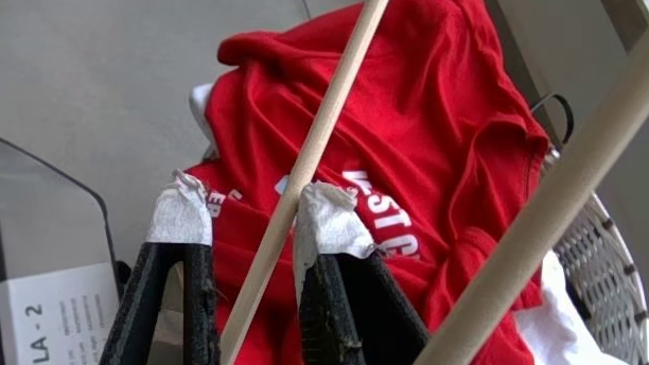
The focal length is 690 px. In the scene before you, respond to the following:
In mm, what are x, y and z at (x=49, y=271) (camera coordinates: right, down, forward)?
(-234, 75, 557)

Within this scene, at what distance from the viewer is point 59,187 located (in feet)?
1.948

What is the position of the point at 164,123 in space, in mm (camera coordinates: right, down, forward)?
(-220, -82, 937)

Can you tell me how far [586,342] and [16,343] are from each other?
1.445 ft

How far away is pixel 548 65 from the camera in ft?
3.267

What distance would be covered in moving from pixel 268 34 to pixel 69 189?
0.730ft

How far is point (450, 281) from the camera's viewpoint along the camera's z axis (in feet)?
1.612

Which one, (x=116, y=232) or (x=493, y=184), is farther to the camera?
(x=116, y=232)

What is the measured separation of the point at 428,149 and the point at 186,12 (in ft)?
1.871

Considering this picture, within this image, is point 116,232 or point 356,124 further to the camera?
point 116,232

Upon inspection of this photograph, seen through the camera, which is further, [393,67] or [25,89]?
[25,89]

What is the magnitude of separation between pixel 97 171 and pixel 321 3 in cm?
44.4

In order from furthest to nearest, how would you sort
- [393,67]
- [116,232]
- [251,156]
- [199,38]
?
1. [199,38]
2. [116,232]
3. [393,67]
4. [251,156]

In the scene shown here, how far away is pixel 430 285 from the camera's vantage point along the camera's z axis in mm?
493

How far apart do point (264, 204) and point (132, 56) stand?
1.856ft

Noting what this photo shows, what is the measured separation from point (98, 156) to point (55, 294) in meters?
0.372

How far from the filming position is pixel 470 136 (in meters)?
0.598

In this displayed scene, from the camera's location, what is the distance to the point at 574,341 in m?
0.538

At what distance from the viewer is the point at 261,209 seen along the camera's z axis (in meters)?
0.490

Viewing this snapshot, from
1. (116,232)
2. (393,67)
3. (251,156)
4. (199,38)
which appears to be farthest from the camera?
(199,38)

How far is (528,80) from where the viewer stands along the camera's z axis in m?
1.042

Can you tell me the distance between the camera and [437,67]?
59.2cm

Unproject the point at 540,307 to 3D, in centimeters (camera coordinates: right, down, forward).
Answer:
(15.8, 9.4, 54.7)
